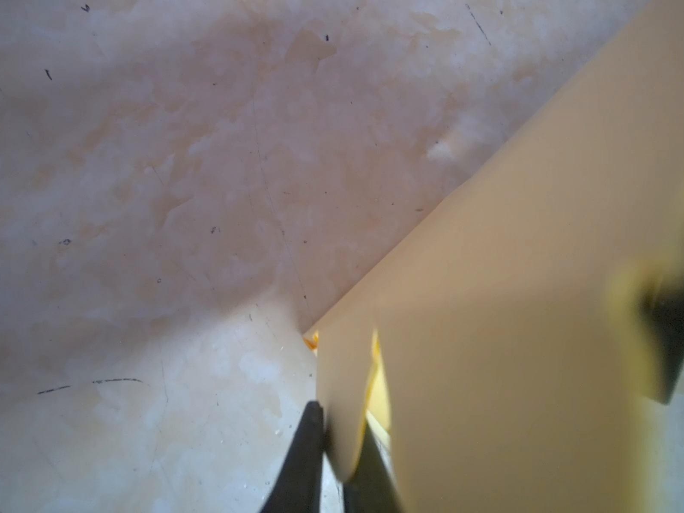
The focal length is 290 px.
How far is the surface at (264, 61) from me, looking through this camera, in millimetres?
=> approximately 205 mm
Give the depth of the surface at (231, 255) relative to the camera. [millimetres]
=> approximately 182 mm
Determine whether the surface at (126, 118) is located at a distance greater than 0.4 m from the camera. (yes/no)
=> no
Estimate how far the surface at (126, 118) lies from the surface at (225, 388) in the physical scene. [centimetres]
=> approximately 16.6 cm
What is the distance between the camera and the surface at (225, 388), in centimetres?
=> approximately 17.1 cm
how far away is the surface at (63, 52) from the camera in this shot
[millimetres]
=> approximately 168 mm
